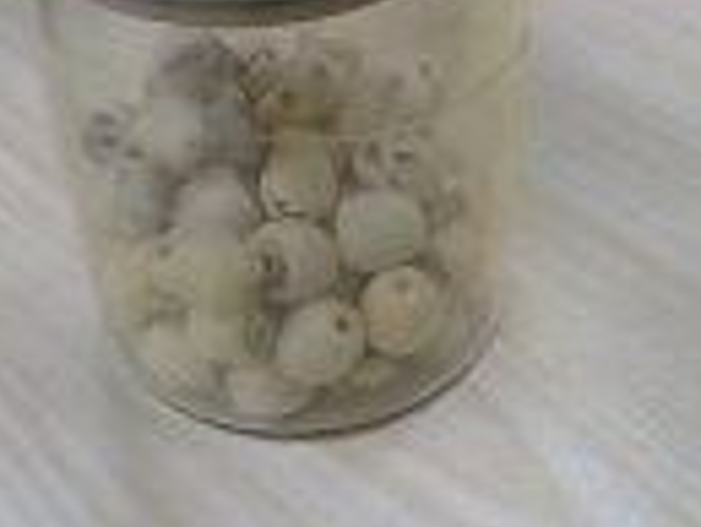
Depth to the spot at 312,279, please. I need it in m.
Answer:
0.158 metres
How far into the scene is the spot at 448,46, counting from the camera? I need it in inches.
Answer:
5.6 inches
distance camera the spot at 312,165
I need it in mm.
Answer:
146 millimetres
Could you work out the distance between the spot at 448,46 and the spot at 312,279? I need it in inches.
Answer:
1.4 inches
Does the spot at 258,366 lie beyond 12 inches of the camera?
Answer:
no
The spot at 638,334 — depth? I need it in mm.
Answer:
191 millimetres
